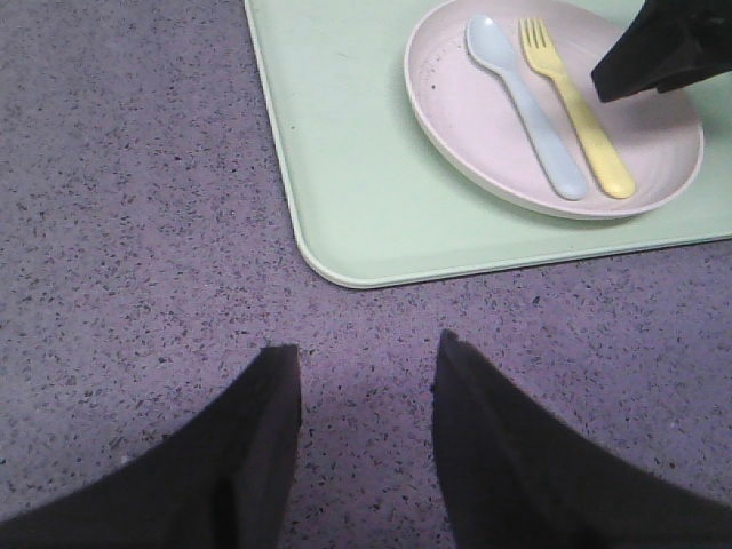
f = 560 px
- Is the point at (9, 135) less than 15 cm from the camera? Return JSON.
- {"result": false}
- Could you estimate how far the counter seen at (126, 230) is from the camera? Give it in centimeters. Return JSON.
- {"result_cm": 28.5}
- Where along the depth axis is the point at (682, 442), counting from the camera? Give it in centimeters. Return JSON.
- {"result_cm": 28.0}
- What is the Euclidean distance between the point at (236, 149) and the point at (625, 141)? Give it in centimeters. Return JSON.
- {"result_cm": 25.6}
- What distance separates the point at (181, 320) from the camera? Give it in centimeters. Return JSON.
- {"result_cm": 26.5}
- Looking at this photo, what's the depth of the tray seen at (342, 137)? Give it in centimeters. Return JSON.
- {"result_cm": 34.3}
- camera to the point at (391, 411) distance pls
Give it in centimeters. Return JSON.
- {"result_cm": 26.2}
- From the camera, how far is the point at (236, 149)? Give it in centimeters. Return JSON.
- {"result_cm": 32.6}
